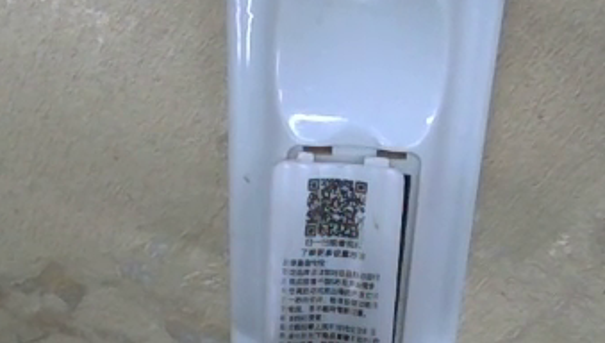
- The point at <132, 259> is how far from the camera?
- It's 0.179 m away.
- Tell me the distance between the point at <132, 259> and the point at <31, 252>.
- approx 0.024 m
- Looking at this photo, what's the depth of the point at <41, 167>?
- The point at <41, 167> sits about 0.173 m away.
- Tell me: the point at <571, 22> or the point at <31, 252>, which is nearer the camera?
- It looks like the point at <571, 22> is nearer.
- need distance the point at <41, 167> to the point at <579, 174>
- Close to 0.116 m.
- Need depth of the point at <525, 92> from the camera.
- Close to 0.156 m.
- What is the distance between the camera and the point at <156, 24>?
- That's 0.158 m.
- Can you tell how far the point at <579, 174> is from the camera?
- Close to 0.162 m.
